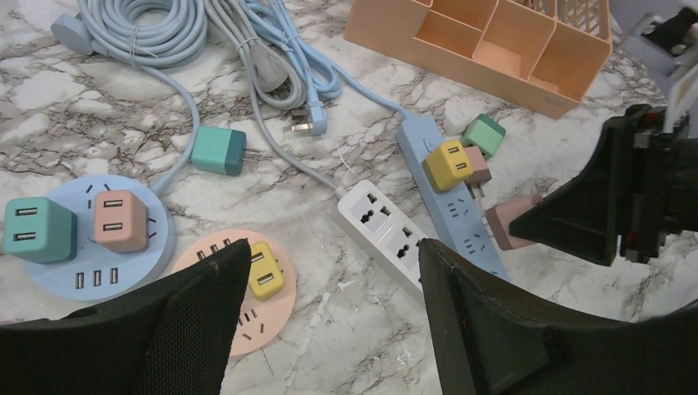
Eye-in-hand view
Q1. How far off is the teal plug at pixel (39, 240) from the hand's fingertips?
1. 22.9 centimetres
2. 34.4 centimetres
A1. 1

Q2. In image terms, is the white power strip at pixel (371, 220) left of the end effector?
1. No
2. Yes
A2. 1

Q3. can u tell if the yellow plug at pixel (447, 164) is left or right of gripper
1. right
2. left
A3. 1

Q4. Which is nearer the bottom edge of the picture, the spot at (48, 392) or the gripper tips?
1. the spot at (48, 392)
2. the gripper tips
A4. 1

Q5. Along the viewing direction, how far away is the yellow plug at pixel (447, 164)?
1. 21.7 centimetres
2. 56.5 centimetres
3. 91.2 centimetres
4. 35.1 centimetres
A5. 4

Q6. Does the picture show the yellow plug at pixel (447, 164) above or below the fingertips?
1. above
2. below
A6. 1

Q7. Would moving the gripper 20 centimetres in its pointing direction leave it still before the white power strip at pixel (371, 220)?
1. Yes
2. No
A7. 2

